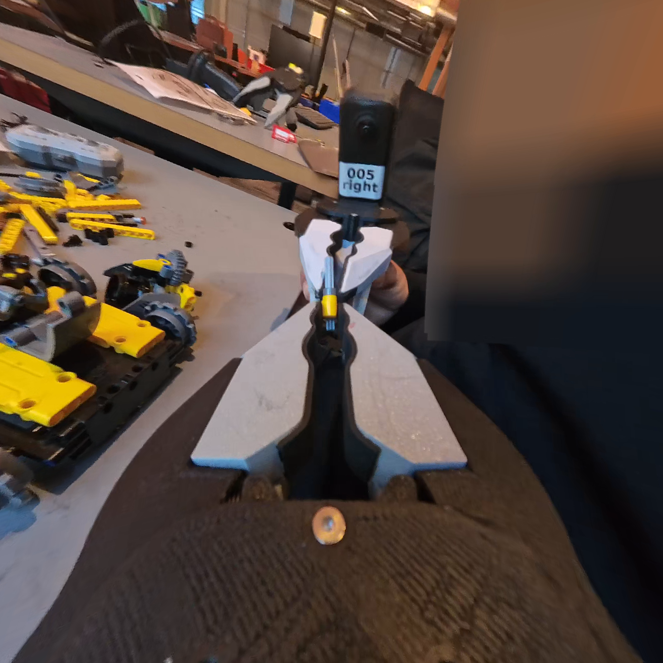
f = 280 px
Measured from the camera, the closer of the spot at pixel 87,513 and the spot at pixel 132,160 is the spot at pixel 87,513.
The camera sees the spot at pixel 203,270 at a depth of 30.2 cm.
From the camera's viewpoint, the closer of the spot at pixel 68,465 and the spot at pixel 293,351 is the spot at pixel 293,351.
